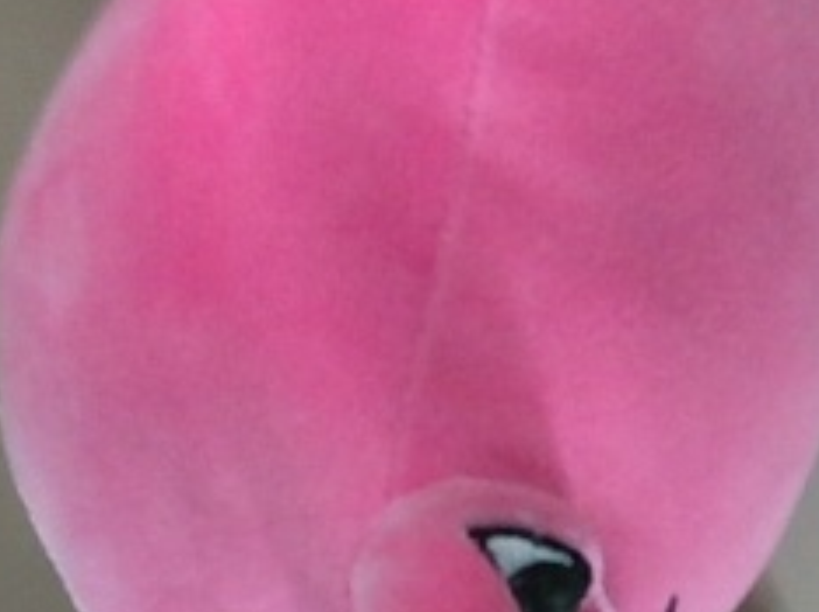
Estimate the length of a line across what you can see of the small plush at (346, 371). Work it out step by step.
Physical size: about 12.2 cm
Edges: (9, 207), (757, 573)
Apparent size = sqrt((757 - 9)^2 + (573 - 207)^2) = 833 px
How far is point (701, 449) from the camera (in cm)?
17.8
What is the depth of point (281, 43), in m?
0.179
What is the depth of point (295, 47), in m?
0.178
